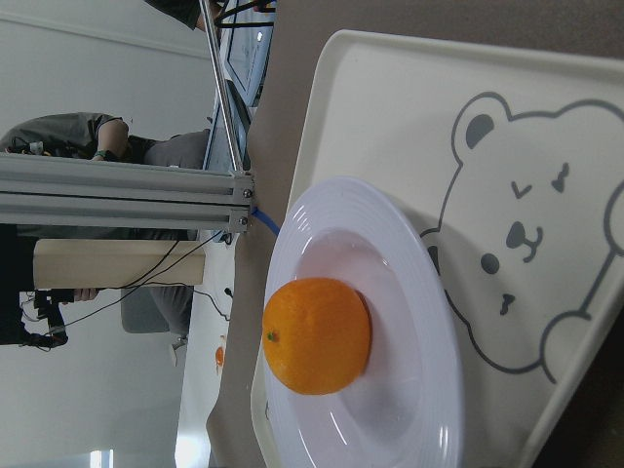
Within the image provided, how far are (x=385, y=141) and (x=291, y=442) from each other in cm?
23.9

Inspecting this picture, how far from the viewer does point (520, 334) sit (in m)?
0.187

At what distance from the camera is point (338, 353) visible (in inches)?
10.50

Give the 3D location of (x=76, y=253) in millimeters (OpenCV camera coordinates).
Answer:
(-552, 51, 1053)

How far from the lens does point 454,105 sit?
0.226 meters

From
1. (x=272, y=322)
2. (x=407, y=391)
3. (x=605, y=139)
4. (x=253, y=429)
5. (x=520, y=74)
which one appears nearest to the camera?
(x=605, y=139)

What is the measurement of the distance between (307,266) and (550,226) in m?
0.174

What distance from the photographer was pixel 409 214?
257mm

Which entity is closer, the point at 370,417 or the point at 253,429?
the point at 370,417

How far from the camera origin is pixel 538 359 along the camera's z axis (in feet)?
0.589

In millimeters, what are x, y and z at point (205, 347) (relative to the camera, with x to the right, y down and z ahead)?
(-274, 295, 1150)

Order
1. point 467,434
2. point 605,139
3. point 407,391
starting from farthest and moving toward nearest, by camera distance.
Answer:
point 407,391 → point 467,434 → point 605,139

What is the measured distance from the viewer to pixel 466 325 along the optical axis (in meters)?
0.215

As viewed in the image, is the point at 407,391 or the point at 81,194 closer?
the point at 407,391

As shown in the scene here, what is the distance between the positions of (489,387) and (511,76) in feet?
0.450

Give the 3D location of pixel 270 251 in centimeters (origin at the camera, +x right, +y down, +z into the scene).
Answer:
(-4.2, 1.9, 45.7)

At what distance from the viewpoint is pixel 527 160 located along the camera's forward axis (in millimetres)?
186

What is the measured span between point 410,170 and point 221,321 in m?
0.832

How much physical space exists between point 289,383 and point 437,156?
0.519 feet

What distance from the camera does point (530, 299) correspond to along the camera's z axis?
18.3 centimetres

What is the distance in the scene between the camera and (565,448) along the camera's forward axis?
0.170 meters

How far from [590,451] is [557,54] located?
0.479ft

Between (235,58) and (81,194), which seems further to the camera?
(235,58)
